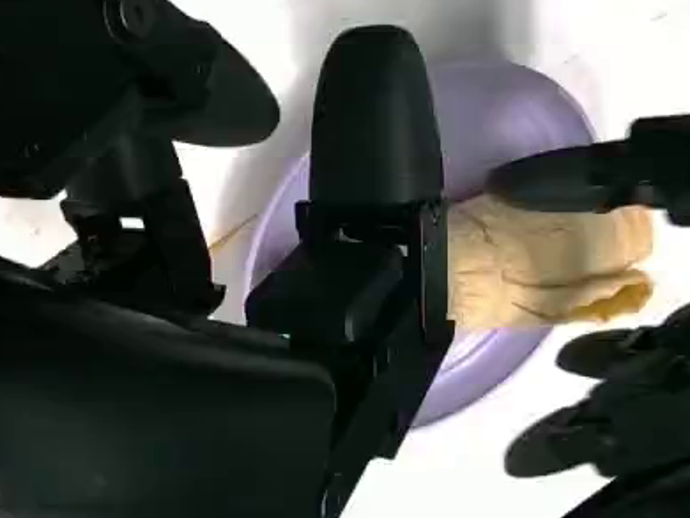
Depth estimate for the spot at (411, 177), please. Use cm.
Depth: 13.0 cm.

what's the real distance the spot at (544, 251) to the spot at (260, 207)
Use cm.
Somewhere around 12.2 cm.

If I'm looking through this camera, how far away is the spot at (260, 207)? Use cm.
The spot at (260, 207) sits about 29.9 cm away.

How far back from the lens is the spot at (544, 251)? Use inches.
The depth is 11.5 in.

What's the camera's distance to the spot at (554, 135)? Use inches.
13.3 in, roughly.

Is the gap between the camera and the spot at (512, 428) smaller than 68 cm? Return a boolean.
True

